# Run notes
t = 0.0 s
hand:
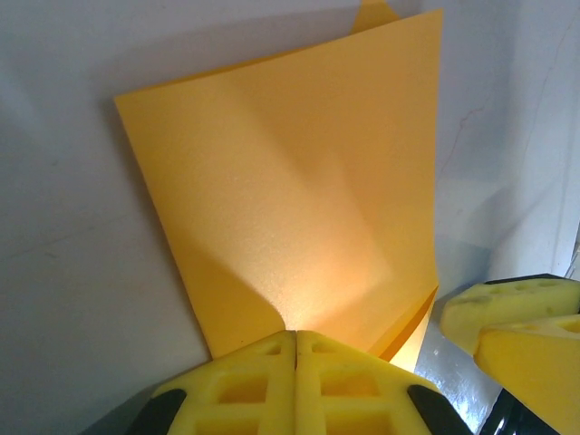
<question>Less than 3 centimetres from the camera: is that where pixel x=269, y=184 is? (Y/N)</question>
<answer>N</answer>
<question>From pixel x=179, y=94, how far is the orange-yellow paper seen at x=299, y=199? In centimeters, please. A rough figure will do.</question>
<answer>4</answer>
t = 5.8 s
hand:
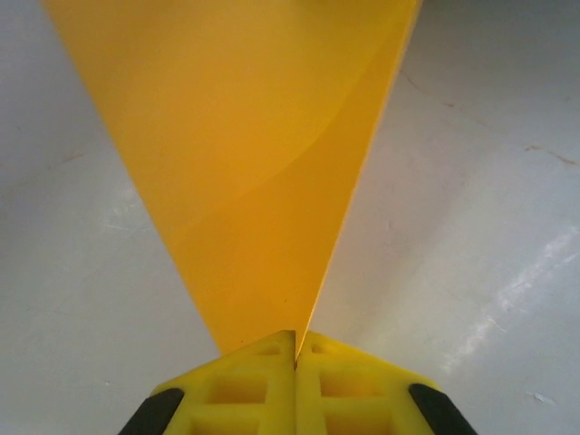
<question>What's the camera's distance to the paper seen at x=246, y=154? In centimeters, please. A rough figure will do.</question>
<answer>11</answer>
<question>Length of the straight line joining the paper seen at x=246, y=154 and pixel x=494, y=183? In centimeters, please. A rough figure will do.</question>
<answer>7</answer>
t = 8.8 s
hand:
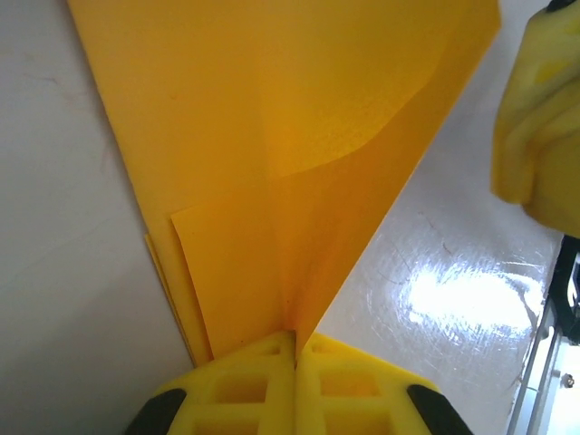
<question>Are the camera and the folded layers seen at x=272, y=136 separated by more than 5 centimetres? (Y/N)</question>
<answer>Y</answer>
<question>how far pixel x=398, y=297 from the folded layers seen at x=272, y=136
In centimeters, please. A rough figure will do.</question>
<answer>8</answer>
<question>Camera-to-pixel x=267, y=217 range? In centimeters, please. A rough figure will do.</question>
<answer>9</answer>
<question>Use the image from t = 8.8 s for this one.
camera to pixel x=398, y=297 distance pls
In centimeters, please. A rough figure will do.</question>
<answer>13</answer>
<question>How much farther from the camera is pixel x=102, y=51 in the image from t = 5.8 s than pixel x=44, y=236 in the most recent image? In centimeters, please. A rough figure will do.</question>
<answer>6</answer>
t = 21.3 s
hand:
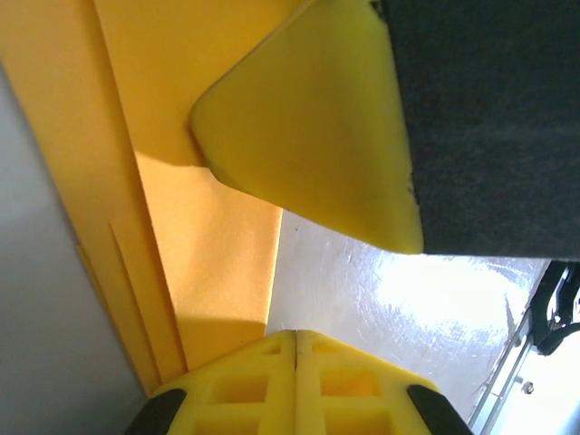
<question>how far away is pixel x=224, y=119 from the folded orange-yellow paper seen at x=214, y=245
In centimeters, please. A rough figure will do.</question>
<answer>3</answer>
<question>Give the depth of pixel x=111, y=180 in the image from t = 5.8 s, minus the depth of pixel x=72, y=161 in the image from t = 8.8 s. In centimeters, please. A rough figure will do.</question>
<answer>5</answer>
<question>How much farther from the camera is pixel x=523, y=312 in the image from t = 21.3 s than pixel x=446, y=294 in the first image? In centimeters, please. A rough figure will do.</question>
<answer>7</answer>
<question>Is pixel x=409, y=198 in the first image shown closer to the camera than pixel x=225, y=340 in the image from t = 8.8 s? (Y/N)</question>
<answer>N</answer>
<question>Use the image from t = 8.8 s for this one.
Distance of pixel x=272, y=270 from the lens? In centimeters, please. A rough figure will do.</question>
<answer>9</answer>
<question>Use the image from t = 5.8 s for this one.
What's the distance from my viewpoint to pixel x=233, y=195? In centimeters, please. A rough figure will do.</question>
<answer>11</answer>
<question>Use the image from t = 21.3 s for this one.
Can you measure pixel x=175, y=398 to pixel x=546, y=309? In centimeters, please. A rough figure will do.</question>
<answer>29</answer>
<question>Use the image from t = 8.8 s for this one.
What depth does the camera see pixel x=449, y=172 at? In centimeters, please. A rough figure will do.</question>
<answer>16</answer>
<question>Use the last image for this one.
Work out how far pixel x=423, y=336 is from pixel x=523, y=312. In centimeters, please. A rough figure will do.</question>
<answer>14</answer>
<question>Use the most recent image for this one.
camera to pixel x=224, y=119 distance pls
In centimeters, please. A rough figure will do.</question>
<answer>5</answer>
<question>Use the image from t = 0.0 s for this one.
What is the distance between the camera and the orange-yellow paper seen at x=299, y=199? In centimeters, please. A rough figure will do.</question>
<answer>9</answer>
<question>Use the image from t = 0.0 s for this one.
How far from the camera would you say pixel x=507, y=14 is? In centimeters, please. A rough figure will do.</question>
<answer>15</answer>
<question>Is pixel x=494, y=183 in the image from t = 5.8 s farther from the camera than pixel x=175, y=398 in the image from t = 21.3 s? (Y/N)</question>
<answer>Y</answer>
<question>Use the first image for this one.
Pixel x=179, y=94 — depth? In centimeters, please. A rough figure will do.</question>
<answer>6</answer>
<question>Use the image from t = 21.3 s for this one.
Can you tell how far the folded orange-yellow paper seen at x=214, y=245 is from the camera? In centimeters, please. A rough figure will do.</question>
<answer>7</answer>
